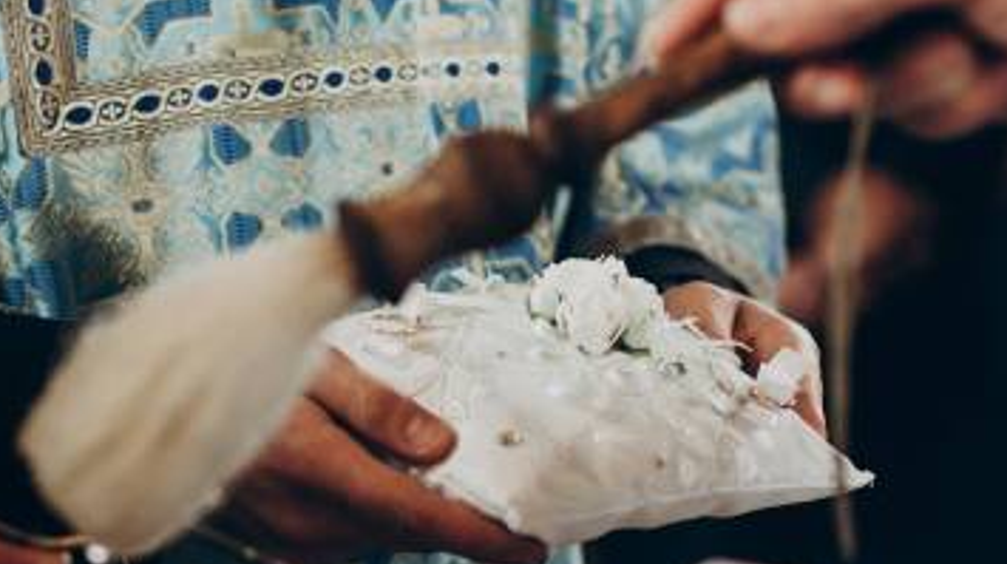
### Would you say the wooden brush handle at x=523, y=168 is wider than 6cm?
no

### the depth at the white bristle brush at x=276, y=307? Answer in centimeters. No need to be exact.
roughly 96cm

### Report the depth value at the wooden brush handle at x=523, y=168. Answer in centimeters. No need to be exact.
roughly 97cm

